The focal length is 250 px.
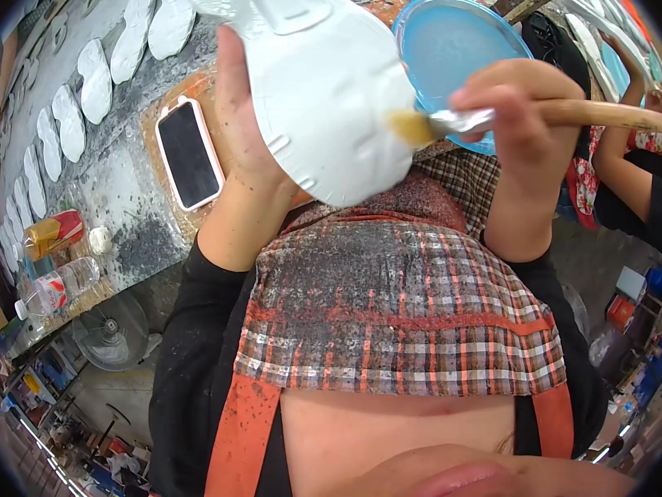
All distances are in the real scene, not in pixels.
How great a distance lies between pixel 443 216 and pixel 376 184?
0.187m

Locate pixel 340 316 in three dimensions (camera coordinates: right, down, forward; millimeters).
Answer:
(6, 45, 166)

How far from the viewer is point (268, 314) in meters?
0.178

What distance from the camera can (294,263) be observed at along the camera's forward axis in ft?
0.670

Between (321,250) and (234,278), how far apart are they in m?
0.108

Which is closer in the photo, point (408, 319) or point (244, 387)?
point (244, 387)

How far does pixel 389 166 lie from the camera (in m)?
0.164

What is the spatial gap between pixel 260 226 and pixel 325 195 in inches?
2.97

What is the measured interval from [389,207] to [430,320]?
186 mm

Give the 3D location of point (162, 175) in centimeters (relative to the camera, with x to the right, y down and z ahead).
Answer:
(-25.8, -11.1, 31.5)

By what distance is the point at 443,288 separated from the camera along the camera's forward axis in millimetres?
181

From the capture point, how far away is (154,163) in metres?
0.306

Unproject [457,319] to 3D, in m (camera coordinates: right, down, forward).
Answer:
(0.090, 0.050, 0.159)

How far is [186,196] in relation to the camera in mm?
308

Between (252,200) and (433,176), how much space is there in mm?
354

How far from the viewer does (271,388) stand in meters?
0.145

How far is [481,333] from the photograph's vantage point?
0.148m

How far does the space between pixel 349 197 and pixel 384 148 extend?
0.142ft

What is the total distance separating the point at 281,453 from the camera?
0.392ft
